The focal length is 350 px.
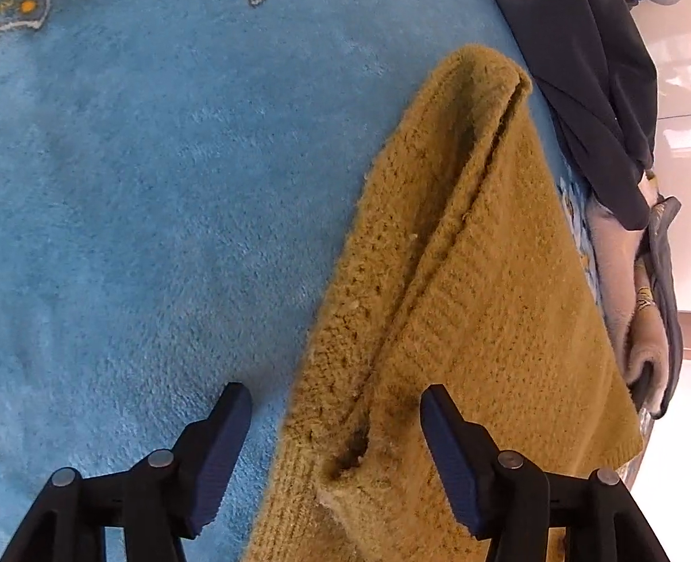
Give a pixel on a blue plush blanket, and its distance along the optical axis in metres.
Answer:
(126, 208), 0.087 metres

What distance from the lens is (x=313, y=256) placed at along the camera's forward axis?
124 mm

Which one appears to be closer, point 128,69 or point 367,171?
point 128,69

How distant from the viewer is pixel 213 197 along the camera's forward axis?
0.103m

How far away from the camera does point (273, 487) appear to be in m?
0.106

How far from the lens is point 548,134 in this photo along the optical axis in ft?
0.870

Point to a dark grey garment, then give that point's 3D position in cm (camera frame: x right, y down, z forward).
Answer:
[586,64], at (20.9, -18.9, 20.9)

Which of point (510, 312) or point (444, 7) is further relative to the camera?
point (444, 7)

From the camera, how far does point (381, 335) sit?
4.79 inches

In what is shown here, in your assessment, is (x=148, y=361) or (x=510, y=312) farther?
(x=510, y=312)

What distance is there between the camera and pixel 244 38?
0.352 feet

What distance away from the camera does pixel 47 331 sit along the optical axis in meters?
0.073

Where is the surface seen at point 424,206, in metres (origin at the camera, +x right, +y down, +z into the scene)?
(0.032, -0.030, 0.137)

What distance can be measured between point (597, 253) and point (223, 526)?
396 millimetres

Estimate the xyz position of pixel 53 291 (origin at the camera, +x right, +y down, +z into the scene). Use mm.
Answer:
(-82, 2, 74)

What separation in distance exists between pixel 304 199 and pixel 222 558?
0.458ft

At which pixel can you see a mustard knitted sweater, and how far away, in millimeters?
[471, 265], 130 millimeters

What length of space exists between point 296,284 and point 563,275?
16.1 cm

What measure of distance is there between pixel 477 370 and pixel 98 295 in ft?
0.484

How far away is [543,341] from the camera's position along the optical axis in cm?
17.3
